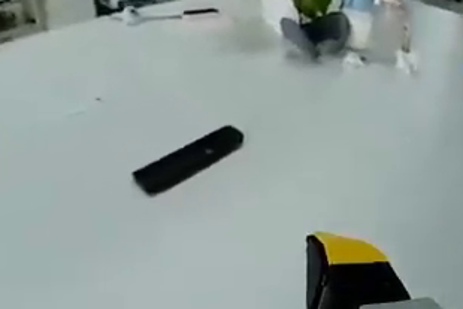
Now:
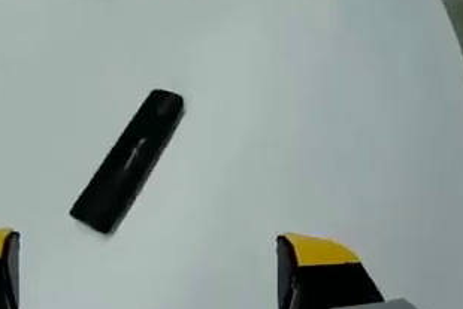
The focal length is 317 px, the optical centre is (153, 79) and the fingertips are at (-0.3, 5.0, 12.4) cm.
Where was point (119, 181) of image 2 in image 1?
[180, 166]
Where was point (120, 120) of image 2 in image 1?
[197, 137]
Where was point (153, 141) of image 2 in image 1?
[214, 153]
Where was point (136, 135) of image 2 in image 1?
[204, 145]
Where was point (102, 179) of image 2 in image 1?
[168, 161]
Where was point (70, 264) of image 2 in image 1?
[115, 205]
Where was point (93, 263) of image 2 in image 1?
[137, 212]
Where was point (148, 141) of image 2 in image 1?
[212, 152]
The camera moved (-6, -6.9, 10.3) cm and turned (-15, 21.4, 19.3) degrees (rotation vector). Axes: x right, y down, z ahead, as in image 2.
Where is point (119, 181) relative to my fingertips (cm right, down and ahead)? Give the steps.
In image 1: (180, 166)
Lens distortion: small
Without the rotation = (180, 166) rotated by (15, -21.4, -19.3) degrees = (75, 89)
Disparity in y = 89 - 181 = -92 px
Pixels from centre = 89 - 79 = 10 px
Depth = (focal length * move down - pixels from centre * move ahead) / disparity = (317 * (-6.9) - 10 * 10.3) / (-92) = (-2187.3 - 103) / (-92) = -2290.3 / (-92) = 24.9 cm
Right of the camera: about -2.8 cm
Down from the camera: about 8.4 cm
Offset = (right, down, depth) - fingertips = (-2.8, 8.4, 24.9) - (-0.3, 5.0, 12.4) = (-2.5, 3.4, 12.5) cm
Between the fingers? no
